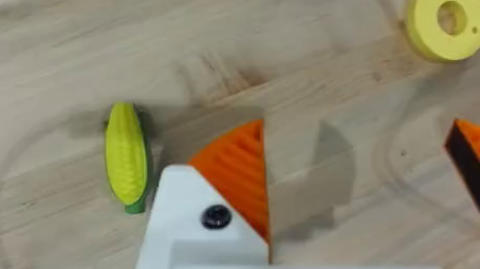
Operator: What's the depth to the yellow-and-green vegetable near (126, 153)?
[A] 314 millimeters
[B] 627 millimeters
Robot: A
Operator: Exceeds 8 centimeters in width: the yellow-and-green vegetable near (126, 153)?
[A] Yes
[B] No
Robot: B
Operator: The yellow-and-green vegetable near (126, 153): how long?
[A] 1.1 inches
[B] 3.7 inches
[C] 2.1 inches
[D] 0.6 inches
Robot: B
